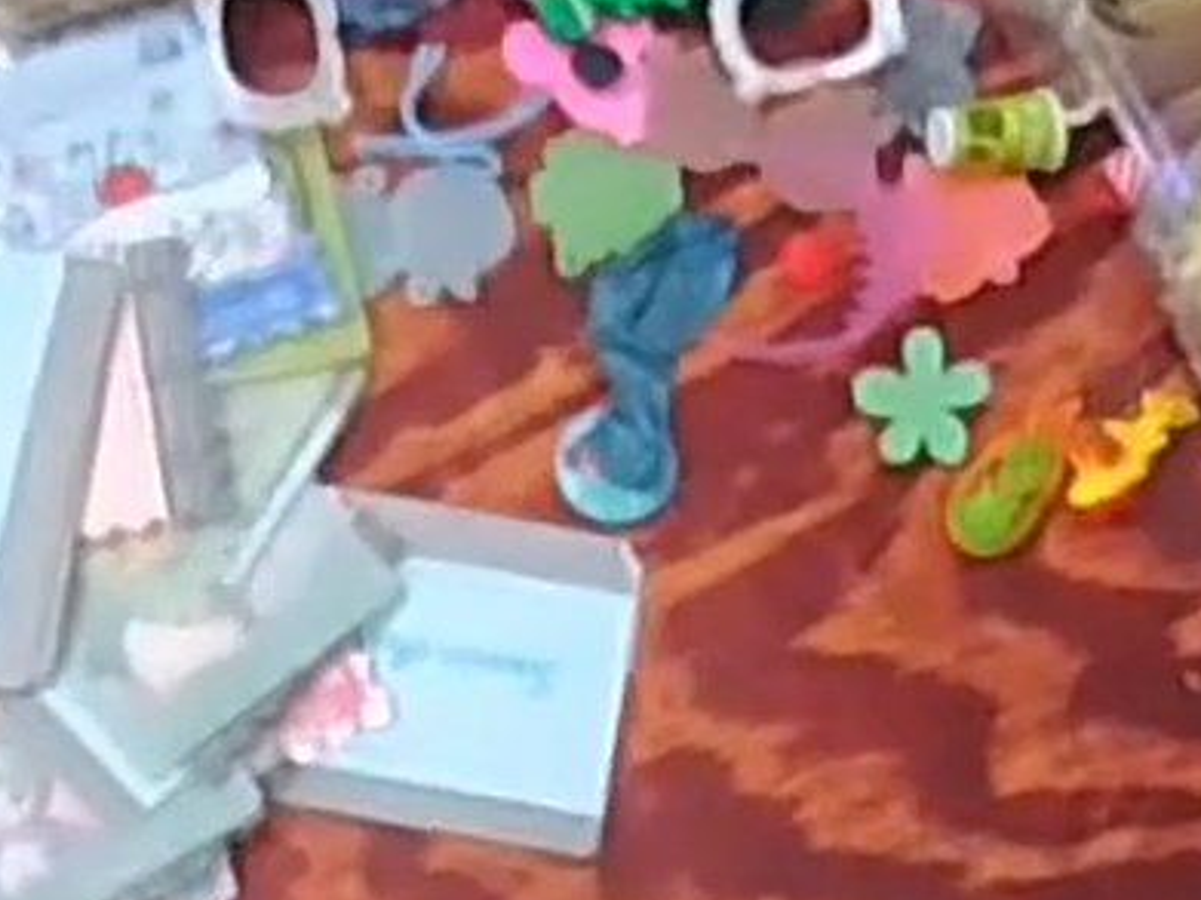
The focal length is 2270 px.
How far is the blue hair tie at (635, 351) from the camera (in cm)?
47.6
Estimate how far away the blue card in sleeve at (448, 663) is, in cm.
44.8
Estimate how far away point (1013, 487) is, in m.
0.460
